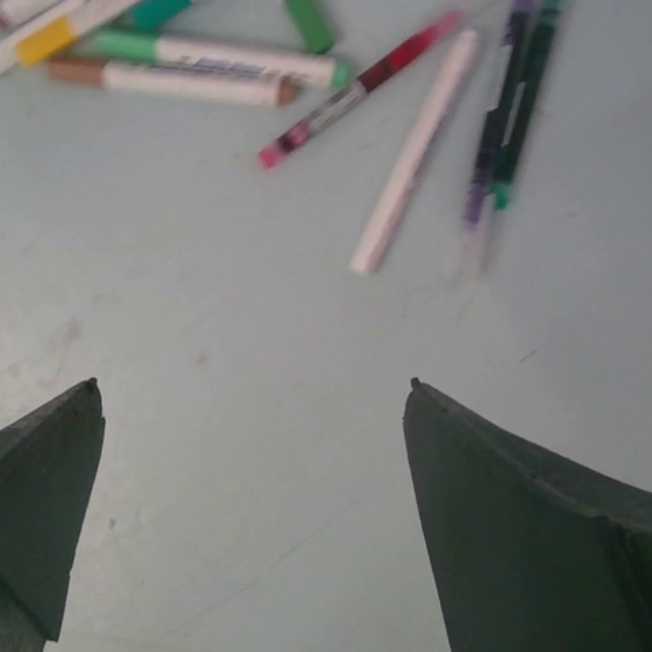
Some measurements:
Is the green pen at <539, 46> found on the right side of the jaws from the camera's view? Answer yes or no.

Yes

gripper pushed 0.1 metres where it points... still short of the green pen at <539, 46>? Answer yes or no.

Yes

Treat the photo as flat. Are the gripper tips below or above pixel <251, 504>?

Above

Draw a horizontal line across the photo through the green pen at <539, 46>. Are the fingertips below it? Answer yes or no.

Yes

